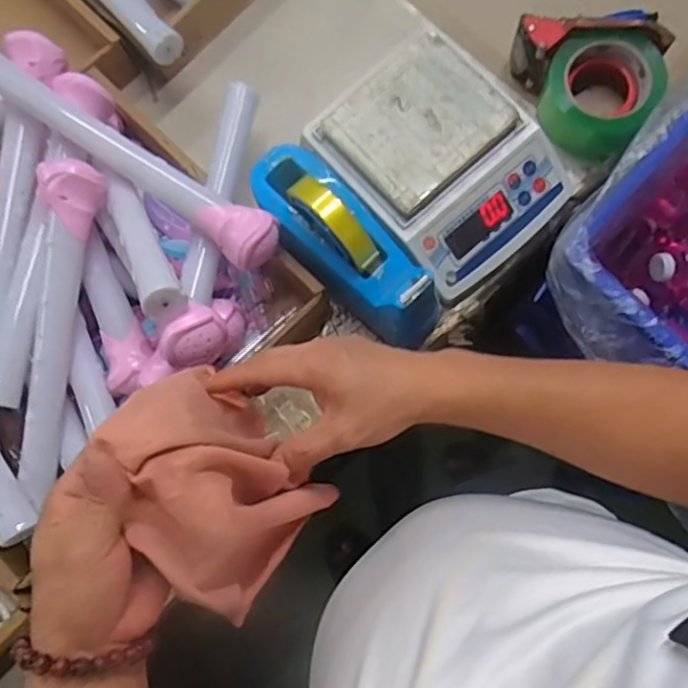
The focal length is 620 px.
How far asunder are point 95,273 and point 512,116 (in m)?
0.415

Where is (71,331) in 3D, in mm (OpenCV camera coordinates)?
(-242, -11, 555)

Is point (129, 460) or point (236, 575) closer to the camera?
point (129, 460)

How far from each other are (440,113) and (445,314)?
0.191 metres

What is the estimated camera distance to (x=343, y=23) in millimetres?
697

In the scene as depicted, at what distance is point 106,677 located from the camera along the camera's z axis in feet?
1.008

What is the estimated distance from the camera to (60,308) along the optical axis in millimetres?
546

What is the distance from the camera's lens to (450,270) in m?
0.592

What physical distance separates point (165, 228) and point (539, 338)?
457 millimetres

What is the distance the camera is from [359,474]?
128.7cm

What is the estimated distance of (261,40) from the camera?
69.8 cm

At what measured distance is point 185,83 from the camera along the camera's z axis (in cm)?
69.3

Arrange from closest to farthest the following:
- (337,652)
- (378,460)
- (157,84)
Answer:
(337,652) < (157,84) < (378,460)

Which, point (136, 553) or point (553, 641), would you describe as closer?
point (553, 641)

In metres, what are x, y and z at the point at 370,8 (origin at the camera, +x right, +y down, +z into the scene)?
(0.030, -0.377, 0.697)

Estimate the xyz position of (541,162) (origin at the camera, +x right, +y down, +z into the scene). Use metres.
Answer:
(0.192, -0.176, 0.594)

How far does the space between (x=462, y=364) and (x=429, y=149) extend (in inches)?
10.56

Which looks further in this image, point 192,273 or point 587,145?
point 587,145

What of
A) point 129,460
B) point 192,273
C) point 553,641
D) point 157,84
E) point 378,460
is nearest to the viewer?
point 553,641

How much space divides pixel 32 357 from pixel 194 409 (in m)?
0.260

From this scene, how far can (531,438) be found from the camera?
1.232 feet

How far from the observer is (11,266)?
0.554 m

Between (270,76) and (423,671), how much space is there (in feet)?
1.995
